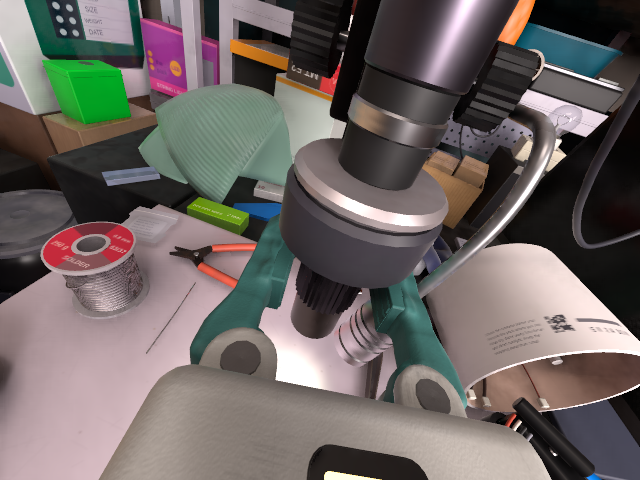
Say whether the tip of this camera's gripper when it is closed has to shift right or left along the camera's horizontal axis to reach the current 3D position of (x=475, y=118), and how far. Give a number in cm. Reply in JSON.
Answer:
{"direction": "right", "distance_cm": 6.2}

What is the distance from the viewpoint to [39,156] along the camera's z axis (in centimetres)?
56.3

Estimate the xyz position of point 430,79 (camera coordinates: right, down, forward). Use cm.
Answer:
(2.3, -3.4, 5.3)

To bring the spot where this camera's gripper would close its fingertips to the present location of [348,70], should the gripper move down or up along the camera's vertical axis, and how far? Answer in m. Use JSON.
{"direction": "up", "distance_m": 0.080}

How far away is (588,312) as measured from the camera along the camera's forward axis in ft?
0.523

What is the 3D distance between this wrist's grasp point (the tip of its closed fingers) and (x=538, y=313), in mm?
147

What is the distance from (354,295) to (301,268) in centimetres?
2.5

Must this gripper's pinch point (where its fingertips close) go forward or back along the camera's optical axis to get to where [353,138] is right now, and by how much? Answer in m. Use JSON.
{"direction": "back", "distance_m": 0.054}

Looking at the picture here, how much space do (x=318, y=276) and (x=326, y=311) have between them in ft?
0.069

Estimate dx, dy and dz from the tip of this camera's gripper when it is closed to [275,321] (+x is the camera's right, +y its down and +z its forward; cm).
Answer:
(-4.8, 7.1, 10.7)

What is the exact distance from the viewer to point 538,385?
22.4 cm

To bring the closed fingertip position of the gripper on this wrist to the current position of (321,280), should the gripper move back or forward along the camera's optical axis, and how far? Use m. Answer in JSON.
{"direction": "back", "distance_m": 0.025}

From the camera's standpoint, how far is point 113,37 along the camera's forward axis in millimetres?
569

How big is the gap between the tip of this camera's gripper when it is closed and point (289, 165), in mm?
298

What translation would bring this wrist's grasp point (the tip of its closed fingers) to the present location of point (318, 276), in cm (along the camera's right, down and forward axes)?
(-0.8, 1.1, -2.6)

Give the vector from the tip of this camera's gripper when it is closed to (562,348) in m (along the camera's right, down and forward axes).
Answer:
(0.133, 0.060, 0.024)

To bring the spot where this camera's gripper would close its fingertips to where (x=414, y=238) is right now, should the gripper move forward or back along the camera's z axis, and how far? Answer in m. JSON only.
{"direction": "back", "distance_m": 0.054}

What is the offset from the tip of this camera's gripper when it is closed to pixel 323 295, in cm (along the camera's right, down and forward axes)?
(-0.6, 1.9, -2.1)

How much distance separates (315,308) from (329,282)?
20 mm

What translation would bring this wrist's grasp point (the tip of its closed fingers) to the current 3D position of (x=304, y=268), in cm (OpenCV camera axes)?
(-1.4, 0.9, -1.8)
